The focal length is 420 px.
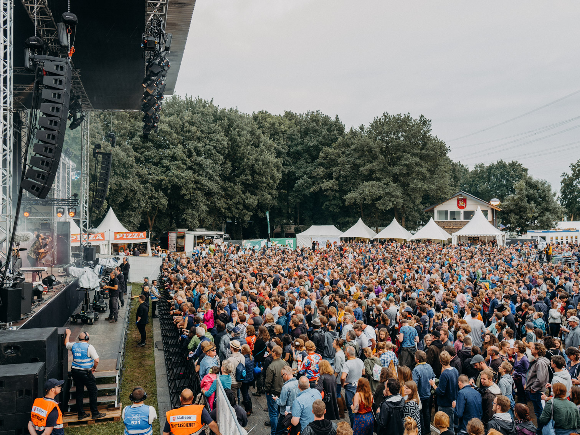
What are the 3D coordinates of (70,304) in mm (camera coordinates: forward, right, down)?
(11385, -5917, 2342)

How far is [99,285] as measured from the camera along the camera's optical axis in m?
12.4

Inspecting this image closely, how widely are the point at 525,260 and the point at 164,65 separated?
18145 mm

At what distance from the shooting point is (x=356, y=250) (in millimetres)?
25401

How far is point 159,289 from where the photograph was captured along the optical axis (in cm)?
1831

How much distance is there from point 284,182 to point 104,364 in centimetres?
3724

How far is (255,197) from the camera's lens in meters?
37.1

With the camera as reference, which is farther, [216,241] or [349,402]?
[216,241]

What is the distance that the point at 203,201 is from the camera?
3366cm

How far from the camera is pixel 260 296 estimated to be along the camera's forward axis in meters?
9.31

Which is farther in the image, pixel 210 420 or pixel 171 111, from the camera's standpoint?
pixel 171 111

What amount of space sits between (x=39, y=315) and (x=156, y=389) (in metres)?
2.60

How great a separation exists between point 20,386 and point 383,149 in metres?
37.6

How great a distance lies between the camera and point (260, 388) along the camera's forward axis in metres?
7.53

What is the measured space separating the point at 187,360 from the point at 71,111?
1093 cm

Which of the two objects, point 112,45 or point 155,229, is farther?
point 155,229

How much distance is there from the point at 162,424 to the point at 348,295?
5.32 meters

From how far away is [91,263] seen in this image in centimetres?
1439

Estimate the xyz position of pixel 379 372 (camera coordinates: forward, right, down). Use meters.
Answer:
(5.48, 1.18, 2.03)

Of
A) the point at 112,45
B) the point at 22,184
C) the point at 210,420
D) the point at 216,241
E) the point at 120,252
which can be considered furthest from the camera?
the point at 216,241

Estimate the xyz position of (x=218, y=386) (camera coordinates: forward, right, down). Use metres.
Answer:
(4.74, -0.80, 1.90)

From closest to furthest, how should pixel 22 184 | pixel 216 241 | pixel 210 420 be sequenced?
pixel 210 420 → pixel 22 184 → pixel 216 241

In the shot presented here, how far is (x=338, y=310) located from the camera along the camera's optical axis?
28.4 ft
